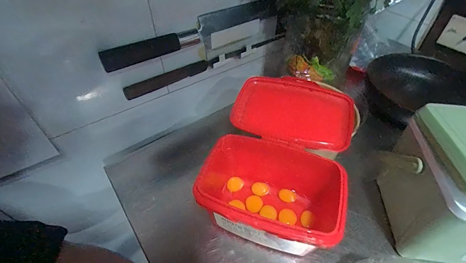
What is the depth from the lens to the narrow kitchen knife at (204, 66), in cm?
44.2
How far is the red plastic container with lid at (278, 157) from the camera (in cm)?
34.8
